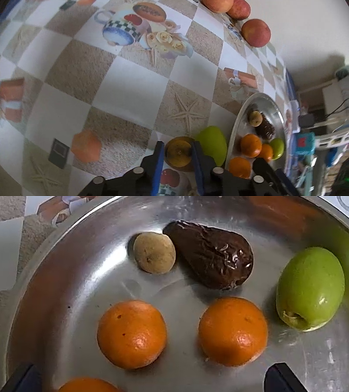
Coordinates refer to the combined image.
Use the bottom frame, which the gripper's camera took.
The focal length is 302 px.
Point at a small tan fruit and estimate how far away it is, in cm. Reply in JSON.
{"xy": [154, 252], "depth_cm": 17.0}
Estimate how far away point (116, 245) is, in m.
0.181
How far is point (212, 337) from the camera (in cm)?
13.9
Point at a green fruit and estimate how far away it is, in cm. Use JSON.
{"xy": [309, 287], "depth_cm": 13.6}
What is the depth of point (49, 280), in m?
0.161
